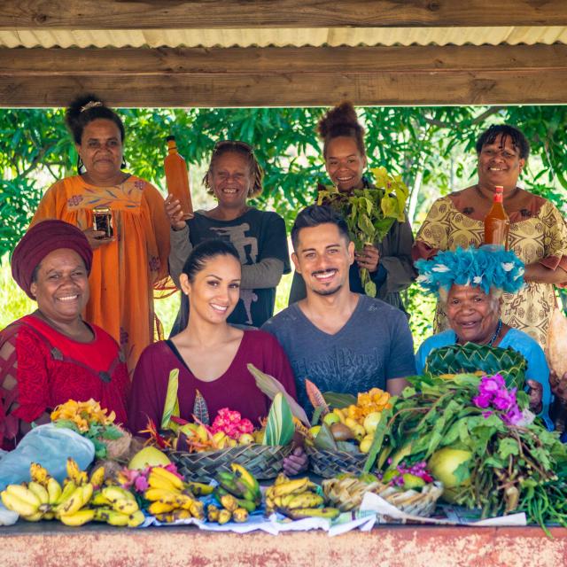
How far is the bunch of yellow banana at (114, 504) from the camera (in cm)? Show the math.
Endpoints: (90, 505), (139, 506)
Physical span ≈ 15.9 cm
Span in the image = √((139 − 90)² + (506 − 505)²) = 49 px
Focal length ≈ 910 px
Depth = focal length × physical span / span in the image = 910 × 15.9 / 49 = 295.3 cm
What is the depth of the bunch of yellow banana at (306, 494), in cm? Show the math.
Endpoints: (264, 500), (338, 510)
Physical span ≈ 25.2 cm
Span in the image = √((338 − 264)² + (510 − 500)²) = 75 px
Depth = focal length × physical span / span in the image = 910 × 25.2 / 75 = 305.8 cm
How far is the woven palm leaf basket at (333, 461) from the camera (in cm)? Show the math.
Endpoints: (308, 460), (363, 467)
Physical span ≈ 20.9 cm
Span in the image = √((363 − 308)² + (467 − 460)²) = 55 px
Depth = focal length × physical span / span in the image = 910 × 20.9 / 55 = 345.8 cm
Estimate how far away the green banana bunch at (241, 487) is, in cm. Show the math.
Endpoints: (216, 474), (261, 495)
Physical span ≈ 17.0 cm
Span in the image = √((261 − 216)² + (495 − 474)²) = 50 px
Depth = focal length × physical span / span in the image = 910 × 17.0 / 50 = 309.4 cm
